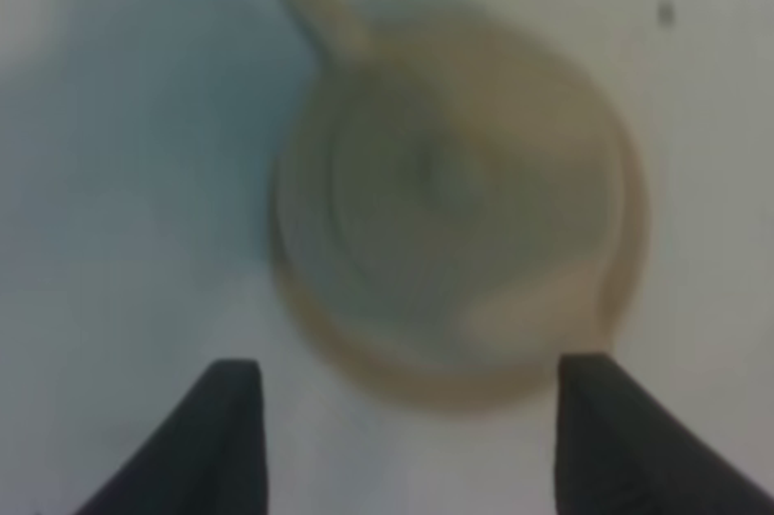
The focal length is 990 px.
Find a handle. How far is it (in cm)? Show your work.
Location: (321, 10)
Edges: (307, 35), (344, 2)
Span in the image = sqrt((344 - 307)**2 + (35 - 2)**2) = 50 px
True span ~ 1.5 cm
Distance from the camera = focal length * true span / span in the image = 990 * 1.5 / 50 = 29.7 cm
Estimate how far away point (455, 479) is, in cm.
28.1
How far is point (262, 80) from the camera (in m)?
0.308
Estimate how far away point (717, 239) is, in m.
0.292
